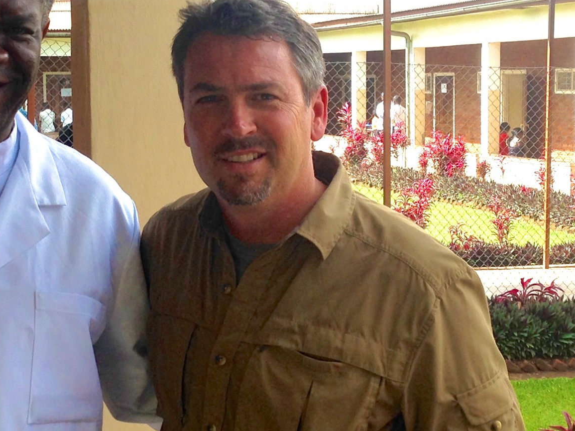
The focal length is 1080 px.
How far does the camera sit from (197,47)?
1.85 metres

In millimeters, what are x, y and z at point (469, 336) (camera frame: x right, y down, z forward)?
(281, 189, 1725)

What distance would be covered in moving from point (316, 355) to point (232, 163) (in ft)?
1.11

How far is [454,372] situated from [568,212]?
13868 mm

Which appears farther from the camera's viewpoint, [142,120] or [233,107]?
[142,120]

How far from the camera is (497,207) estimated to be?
42.7 ft

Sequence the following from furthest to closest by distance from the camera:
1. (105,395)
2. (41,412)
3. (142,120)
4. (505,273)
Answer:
1. (505,273)
2. (142,120)
3. (105,395)
4. (41,412)

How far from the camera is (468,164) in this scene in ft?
68.0

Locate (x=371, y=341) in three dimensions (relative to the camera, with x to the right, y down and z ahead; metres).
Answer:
(0.13, 0.20, 1.71)

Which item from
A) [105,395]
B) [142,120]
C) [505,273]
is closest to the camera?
[105,395]

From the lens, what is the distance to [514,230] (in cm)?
1456

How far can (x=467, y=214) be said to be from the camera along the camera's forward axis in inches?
601

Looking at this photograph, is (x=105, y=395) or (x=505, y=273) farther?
(x=505, y=273)

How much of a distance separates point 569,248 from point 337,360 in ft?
37.9

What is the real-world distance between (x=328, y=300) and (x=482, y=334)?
0.80 ft

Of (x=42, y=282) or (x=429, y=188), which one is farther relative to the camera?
(x=429, y=188)

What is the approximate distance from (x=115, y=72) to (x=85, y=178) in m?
1.27

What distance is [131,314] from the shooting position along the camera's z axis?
6.39 feet

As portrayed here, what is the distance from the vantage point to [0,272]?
1678 millimetres

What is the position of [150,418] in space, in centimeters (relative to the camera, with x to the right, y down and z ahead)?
(-26, 39, 204)

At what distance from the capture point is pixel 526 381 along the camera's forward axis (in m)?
7.95

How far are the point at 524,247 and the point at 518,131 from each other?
35.9 feet

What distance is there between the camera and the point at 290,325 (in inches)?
68.5
